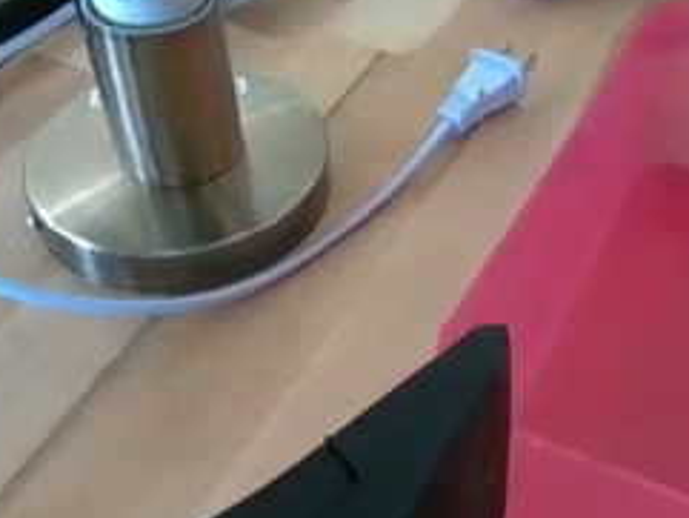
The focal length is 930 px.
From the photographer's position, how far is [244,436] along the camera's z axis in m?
0.277

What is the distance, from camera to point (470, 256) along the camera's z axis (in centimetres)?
31.6

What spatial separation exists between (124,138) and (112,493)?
107 millimetres

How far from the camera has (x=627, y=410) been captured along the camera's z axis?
10.65 inches

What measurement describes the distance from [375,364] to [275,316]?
0.037 m

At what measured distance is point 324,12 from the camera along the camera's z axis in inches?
16.35

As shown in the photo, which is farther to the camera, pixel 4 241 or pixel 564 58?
pixel 564 58

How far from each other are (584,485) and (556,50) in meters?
0.241

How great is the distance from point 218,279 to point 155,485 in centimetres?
6.8

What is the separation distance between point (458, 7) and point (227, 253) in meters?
0.179

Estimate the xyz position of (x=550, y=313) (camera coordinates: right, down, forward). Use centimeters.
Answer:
(6.6, 1.8, 29.2)

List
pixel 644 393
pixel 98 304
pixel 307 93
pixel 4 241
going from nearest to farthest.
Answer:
pixel 644 393 → pixel 98 304 → pixel 4 241 → pixel 307 93

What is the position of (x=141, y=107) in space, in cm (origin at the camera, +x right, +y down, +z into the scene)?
(-5.8, -4.6, 29.5)

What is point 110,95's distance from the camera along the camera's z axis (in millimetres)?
299

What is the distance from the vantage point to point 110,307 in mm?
303

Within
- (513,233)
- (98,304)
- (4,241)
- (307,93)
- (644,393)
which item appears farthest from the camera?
(307,93)

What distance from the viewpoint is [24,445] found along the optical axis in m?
0.281

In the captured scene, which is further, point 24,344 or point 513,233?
point 24,344

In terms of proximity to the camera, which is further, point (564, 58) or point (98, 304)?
point (564, 58)

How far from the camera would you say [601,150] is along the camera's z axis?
291 millimetres

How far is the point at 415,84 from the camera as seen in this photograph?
37.9cm

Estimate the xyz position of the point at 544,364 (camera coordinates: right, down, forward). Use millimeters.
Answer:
(62, 33, 284)
